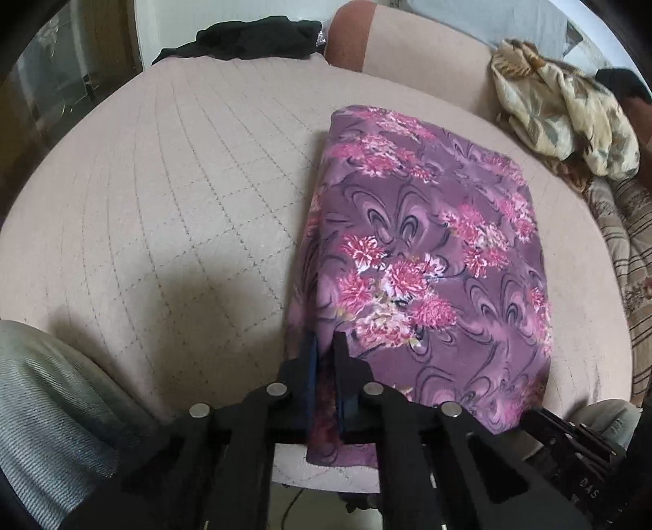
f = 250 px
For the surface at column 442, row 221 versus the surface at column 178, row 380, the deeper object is the surface at column 442, row 221.
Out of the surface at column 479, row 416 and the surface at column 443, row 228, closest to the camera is the surface at column 479, row 416.
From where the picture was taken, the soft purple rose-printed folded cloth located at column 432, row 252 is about 5.7 inches away.
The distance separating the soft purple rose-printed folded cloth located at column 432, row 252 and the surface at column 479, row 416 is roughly 4.2 inches.
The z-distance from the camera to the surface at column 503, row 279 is 5.7 inches.
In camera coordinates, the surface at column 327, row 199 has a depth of 5.9 inches.
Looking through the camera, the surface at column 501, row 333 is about 5.1 inches away.
